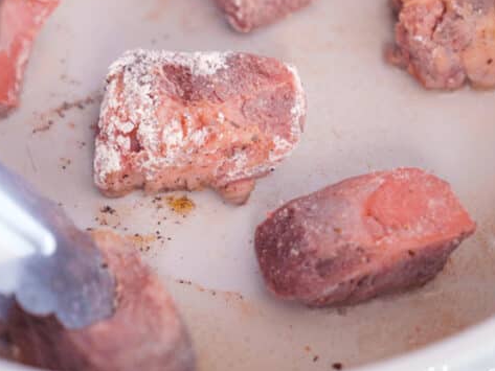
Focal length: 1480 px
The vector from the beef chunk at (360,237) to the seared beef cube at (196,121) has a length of 5.1 cm.
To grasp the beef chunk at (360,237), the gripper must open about 2.9 cm.
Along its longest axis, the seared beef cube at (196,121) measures 5.3 cm.
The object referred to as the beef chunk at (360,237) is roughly 5.0 cm long.
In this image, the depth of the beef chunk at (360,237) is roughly 34.8 cm.
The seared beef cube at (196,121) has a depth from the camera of 36.7 cm.
